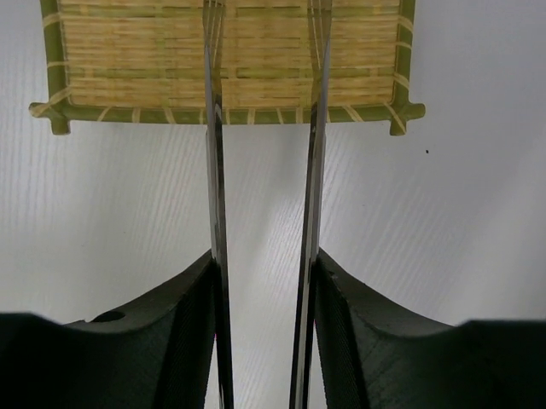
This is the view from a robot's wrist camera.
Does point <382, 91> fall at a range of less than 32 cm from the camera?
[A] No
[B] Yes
[B] Yes
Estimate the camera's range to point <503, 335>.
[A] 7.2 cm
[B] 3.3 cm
[B] 3.3 cm
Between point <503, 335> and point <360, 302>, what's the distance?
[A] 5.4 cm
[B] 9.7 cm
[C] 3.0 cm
[A] 5.4 cm
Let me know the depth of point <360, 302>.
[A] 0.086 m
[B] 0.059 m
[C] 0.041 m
[A] 0.086 m
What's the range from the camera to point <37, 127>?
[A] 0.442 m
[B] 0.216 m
[B] 0.216 m
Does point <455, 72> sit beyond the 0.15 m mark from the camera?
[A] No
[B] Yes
[B] Yes
